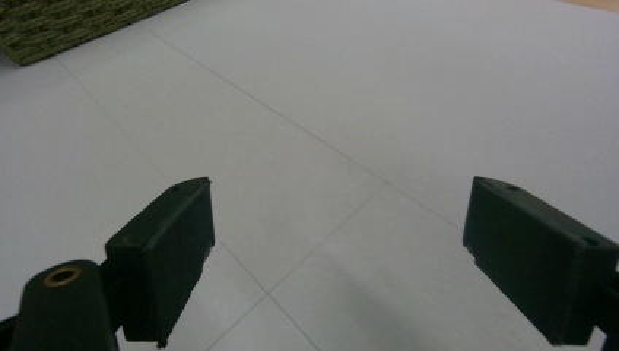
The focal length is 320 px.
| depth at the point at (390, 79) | 0.26 meters |
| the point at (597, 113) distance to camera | 0.21 meters |
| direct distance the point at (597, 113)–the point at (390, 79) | 0.14 meters |
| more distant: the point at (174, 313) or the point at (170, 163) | the point at (170, 163) |
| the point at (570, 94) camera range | 0.23 meters |
